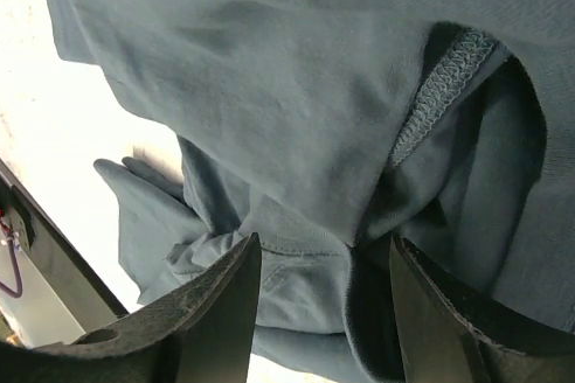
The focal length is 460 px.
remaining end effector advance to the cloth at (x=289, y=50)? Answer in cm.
about 3 centimetres
